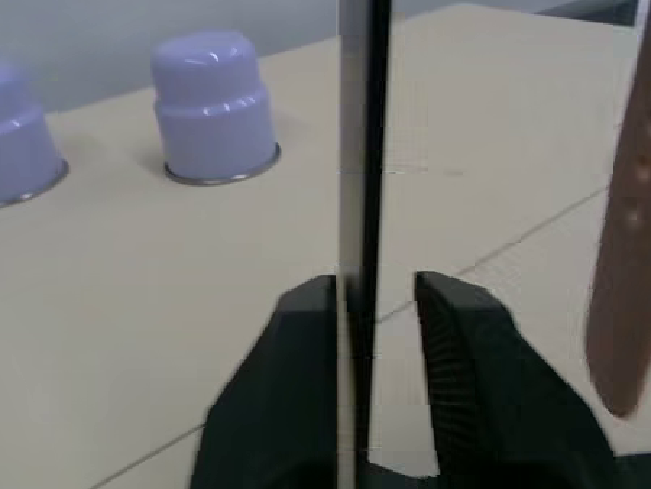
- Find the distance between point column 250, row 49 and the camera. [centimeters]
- About 34.7 cm.
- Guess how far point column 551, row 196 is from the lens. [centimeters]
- About 29.7 cm.
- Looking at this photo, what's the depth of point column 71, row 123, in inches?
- About 18.7 in.
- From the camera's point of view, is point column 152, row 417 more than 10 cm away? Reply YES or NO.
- YES.
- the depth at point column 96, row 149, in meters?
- About 0.418 m.
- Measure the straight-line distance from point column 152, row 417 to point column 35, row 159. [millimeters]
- About 236 mm.
